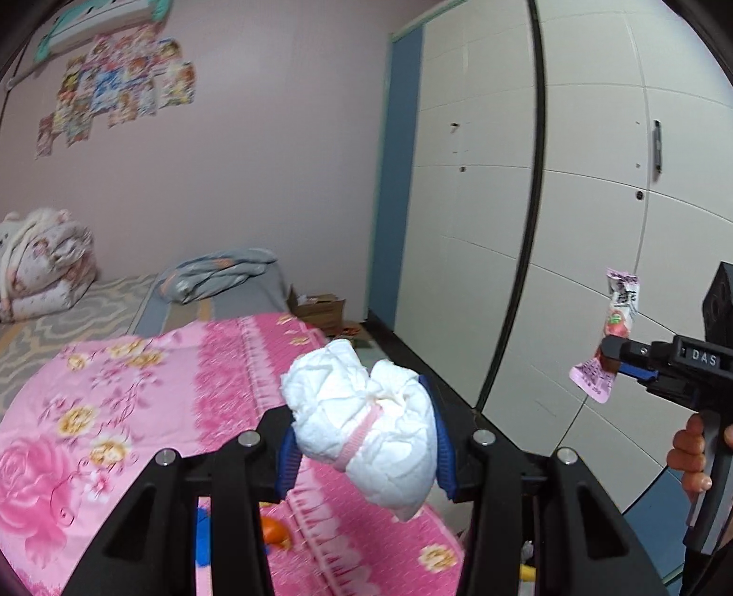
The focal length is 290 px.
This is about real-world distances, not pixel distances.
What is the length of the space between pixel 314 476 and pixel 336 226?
1.557m

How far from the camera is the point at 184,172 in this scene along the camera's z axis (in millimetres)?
1271

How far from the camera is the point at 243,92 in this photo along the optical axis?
122.3 cm

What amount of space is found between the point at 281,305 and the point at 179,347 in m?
0.464

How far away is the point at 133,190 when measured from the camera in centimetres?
116.1

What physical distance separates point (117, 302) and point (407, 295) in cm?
148.3

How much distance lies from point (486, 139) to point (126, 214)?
1.851 meters

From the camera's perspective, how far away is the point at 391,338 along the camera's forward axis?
173.9 cm

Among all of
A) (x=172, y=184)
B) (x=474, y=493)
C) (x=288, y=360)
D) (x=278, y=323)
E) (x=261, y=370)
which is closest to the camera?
(x=474, y=493)

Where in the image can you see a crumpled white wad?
(365, 428)

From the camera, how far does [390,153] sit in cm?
157.5

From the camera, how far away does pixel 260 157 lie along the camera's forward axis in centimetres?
142.0

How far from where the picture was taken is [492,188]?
94.0cm

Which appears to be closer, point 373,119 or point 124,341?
point 124,341

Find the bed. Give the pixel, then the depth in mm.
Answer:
(129,405), 408 mm

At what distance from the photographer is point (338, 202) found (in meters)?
1.705

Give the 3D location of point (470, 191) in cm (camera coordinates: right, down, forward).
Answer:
(41.1, -42.5, 103.9)

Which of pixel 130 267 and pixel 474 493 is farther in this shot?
pixel 130 267

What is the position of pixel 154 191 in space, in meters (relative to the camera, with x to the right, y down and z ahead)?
(-1.186, -0.618, 1.226)
